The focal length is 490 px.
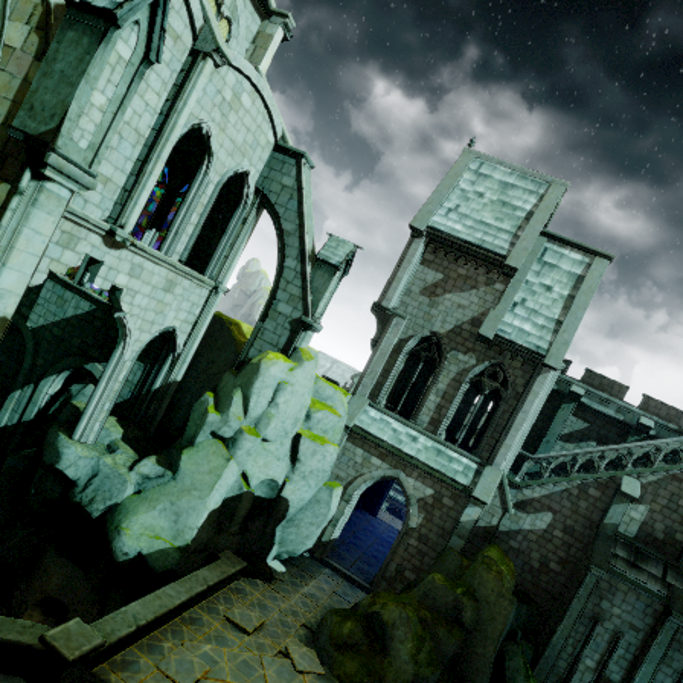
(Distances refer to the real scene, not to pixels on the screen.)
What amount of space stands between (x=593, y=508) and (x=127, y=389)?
68.0 ft

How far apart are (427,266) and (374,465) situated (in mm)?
9824

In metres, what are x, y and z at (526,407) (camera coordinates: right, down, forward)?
(8.09, 2.94, 20.97)

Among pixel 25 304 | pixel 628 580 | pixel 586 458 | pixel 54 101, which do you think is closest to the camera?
pixel 54 101

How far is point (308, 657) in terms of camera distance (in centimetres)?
1436

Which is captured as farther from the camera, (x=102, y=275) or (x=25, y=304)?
(x=25, y=304)

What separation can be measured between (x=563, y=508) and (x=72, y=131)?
21.7 m

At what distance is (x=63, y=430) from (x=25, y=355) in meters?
6.61

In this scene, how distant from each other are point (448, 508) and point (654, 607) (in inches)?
341

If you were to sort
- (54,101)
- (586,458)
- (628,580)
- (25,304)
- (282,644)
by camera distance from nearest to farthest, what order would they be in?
(54,101) → (282,644) → (628,580) → (586,458) → (25,304)

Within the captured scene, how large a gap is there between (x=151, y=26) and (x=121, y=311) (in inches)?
413

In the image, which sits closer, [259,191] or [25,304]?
[259,191]

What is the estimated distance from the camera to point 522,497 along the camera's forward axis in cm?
2132

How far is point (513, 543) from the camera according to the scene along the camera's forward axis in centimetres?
2107

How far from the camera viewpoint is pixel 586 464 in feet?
75.6

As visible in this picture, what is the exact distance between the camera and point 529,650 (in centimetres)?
1873

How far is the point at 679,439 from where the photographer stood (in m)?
19.8

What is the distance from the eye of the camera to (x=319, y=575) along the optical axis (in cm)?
2050

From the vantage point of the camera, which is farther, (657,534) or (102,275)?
(657,534)

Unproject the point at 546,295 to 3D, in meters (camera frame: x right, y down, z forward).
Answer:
(9.62, -2.11, 22.89)

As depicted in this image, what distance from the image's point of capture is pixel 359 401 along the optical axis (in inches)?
905

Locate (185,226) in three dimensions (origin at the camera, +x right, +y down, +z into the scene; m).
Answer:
(-5.58, -4.06, 17.92)

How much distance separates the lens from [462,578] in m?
18.1
